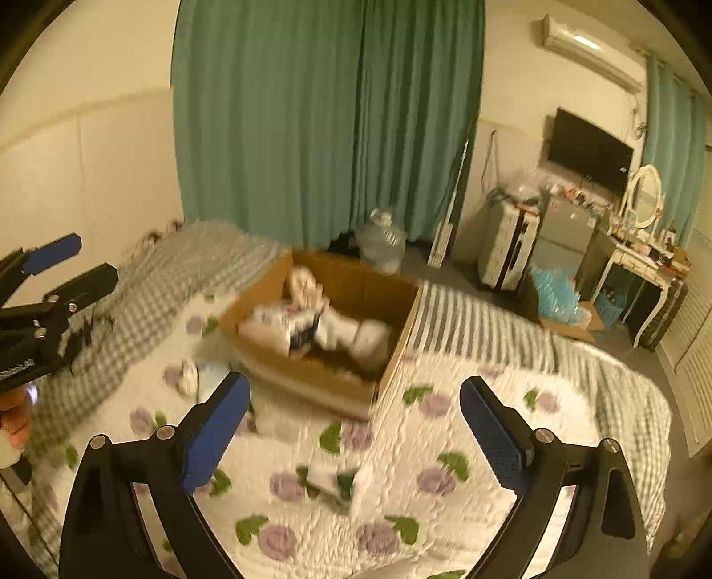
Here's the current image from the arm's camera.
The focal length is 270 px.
Input: Would you say the surface at (438, 210) sits under 3000 mm away from the camera? True or false?
Output: True
Input: Determine the distance from the surface at (169, 277) to the surface at (438, 210).
Output: Around 1989 mm
Input: How far from the surface at (550, 158) is the surface at (243, 504)?
Output: Around 2260 mm
Input: Find the depth of the surface at (243, 504).
Output: Around 242 mm
Input: How far does the surface at (467, 487) sit from the surface at (421, 188)?
Output: Around 2082 mm
Input: depth of the surface at (421, 188)
Output: Around 1982 mm
Input: Taking the surface at (347, 477) as the closer one, how much farther is the surface at (550, 158)?
Output: Around 1118 mm
